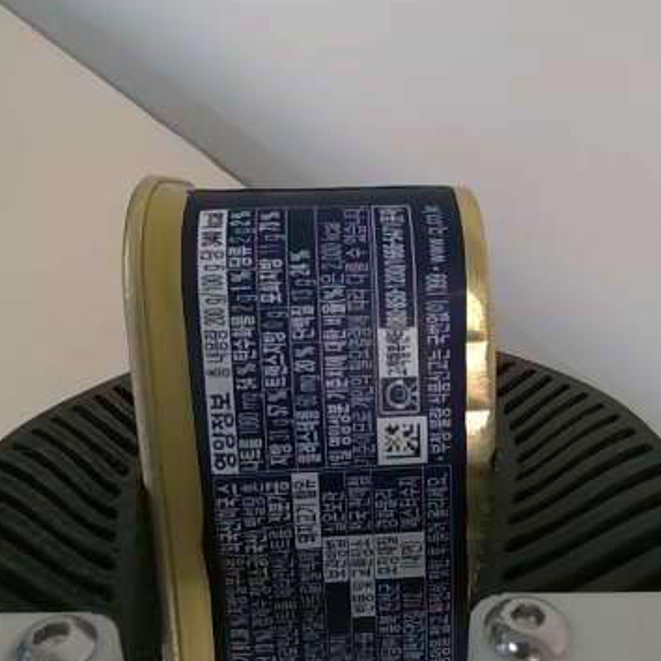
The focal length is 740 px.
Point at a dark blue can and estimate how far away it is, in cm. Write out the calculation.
Location: (325, 475)
Edge pixels: (151, 480), (491, 448)
Apparent span = √((491 − 151)² + (480 − 448)²) = 342 px
Physical span ≈ 4.2 cm
Depth = focal length × physical span ÷ apparent span = 740 × 4.2 ÷ 342 = 9.1 cm
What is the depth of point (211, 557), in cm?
9.2
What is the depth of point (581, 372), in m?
0.421
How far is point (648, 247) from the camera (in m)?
0.356
